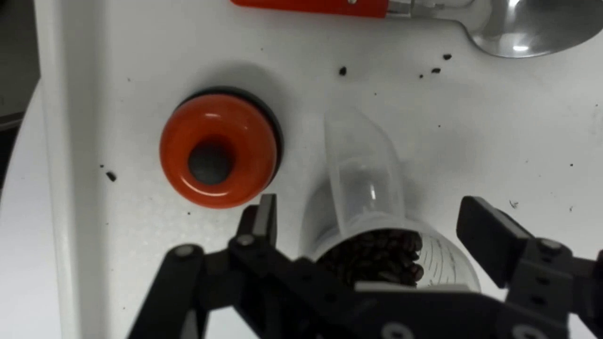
<question>What is the Euclidean distance between the red-handled spoon at pixel <532, 28> and the surface at <569, 264>? (Unit: meters)</question>
<answer>0.137</answer>
<question>What's the distance to the red-handled spoon at pixel <532, 28> from the camera position? (Unit: meters)</question>
<answer>0.186</answer>
<question>Camera-to-surface at <480, 51> range? (Unit: meters)</question>
<answer>0.204</answer>
<question>What's the straight distance from the surface at <241, 86> over to the surface at <108, 218>? (Unit: meters)</question>
<answer>0.123</answer>
<question>Tell me the distance from the viewpoint to the surface at <280, 54>. (Unit: meters)</question>
<answer>0.201</answer>
